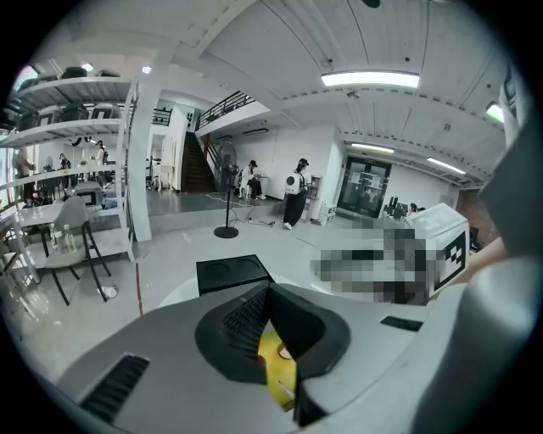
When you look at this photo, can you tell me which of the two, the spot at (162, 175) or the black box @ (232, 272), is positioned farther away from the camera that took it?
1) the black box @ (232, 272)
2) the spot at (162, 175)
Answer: 2) the spot at (162, 175)
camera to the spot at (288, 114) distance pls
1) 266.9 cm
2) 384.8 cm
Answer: 1) 266.9 cm
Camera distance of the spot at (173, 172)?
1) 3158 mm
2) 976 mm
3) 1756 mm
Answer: 1) 3158 mm
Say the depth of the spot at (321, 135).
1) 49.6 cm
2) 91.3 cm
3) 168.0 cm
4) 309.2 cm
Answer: 4) 309.2 cm
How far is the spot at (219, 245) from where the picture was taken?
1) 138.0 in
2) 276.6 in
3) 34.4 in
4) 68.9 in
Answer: 4) 68.9 in
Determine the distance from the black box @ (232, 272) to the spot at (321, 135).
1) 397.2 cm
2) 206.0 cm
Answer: 1) 397.2 cm
